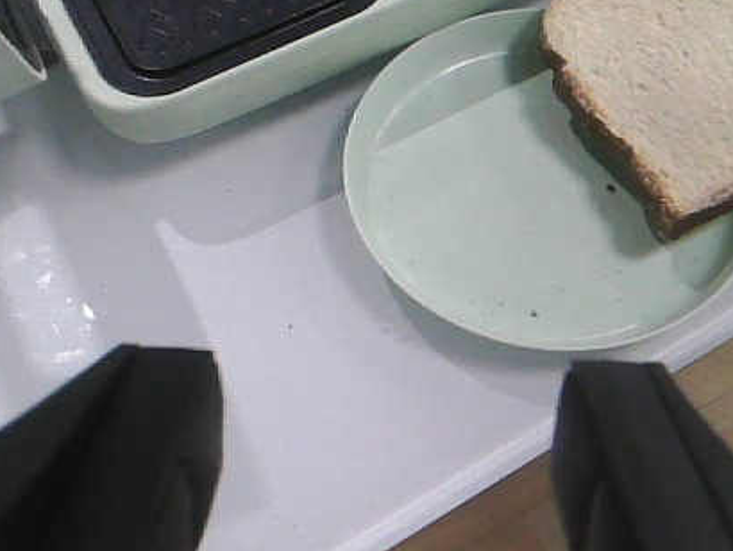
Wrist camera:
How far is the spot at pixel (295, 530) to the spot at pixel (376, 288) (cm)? Looks like 10.5 centimeters.
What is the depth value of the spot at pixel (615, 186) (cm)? 40.0 centimeters, roughly.
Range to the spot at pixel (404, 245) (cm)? Around 38.9 centimeters.
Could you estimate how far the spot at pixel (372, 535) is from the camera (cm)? Close to 34.0 centimeters.
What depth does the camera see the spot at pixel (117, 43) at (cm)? The spot at pixel (117, 43) sits about 38.5 centimeters away.
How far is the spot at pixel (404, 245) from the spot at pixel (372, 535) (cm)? About 12.2 centimeters apart.
